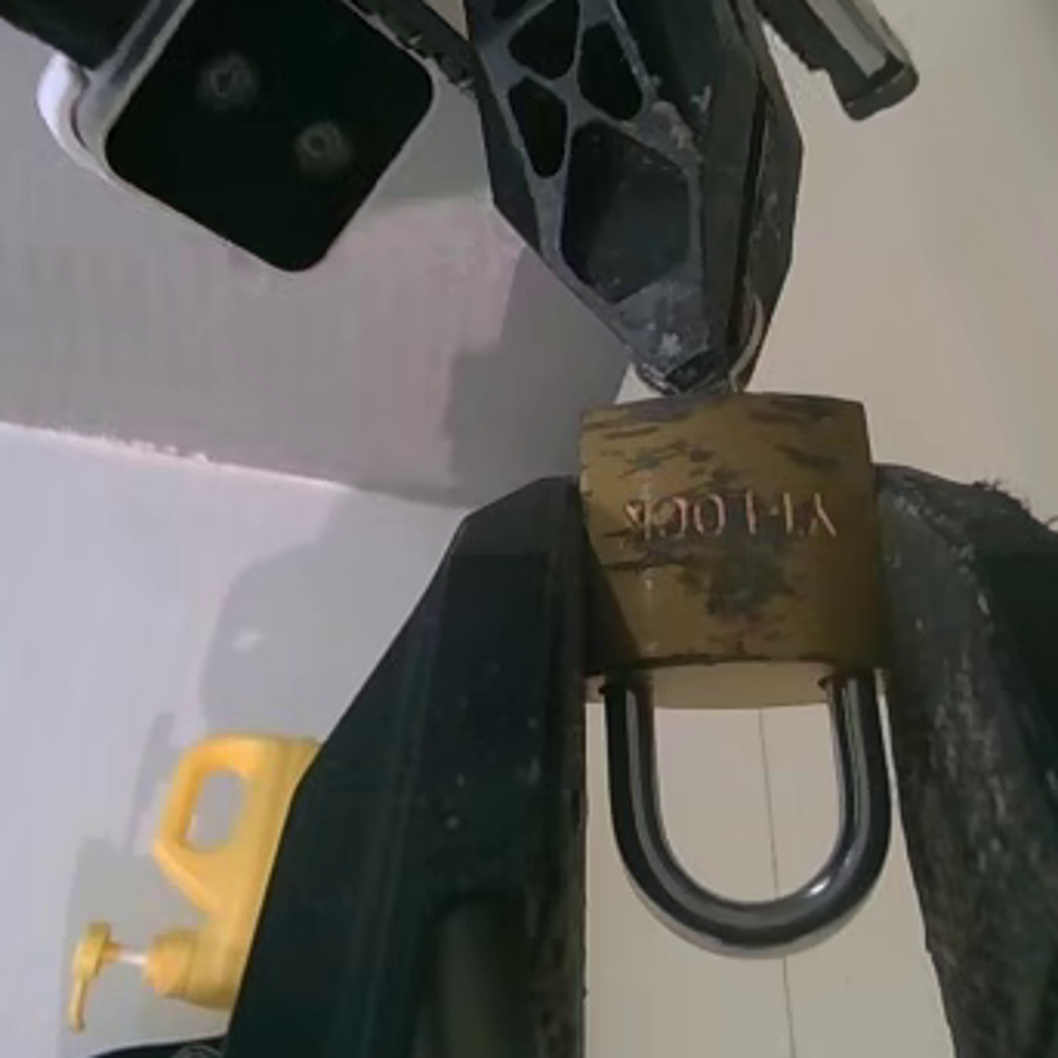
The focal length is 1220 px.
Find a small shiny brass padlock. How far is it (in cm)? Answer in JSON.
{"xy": [729, 504], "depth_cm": 9.1}
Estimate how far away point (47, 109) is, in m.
0.183
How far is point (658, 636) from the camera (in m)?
0.088
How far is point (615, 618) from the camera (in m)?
0.090
